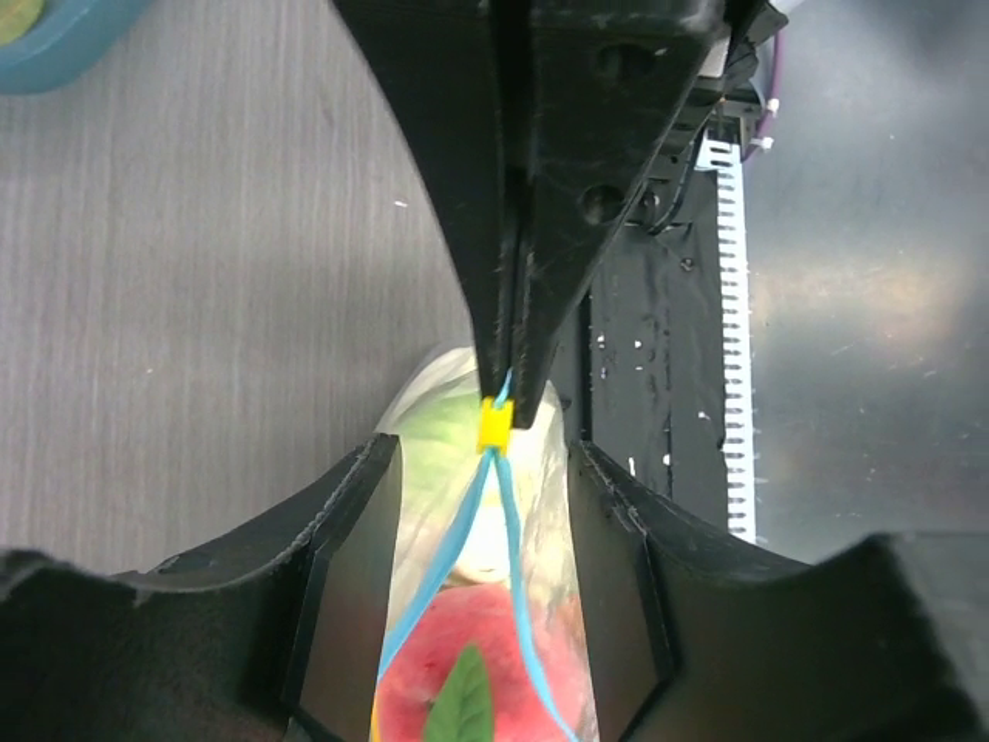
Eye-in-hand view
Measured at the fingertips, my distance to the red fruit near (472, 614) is 8.6 cm.
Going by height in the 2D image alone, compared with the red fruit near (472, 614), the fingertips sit higher.
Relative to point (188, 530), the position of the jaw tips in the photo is higher.
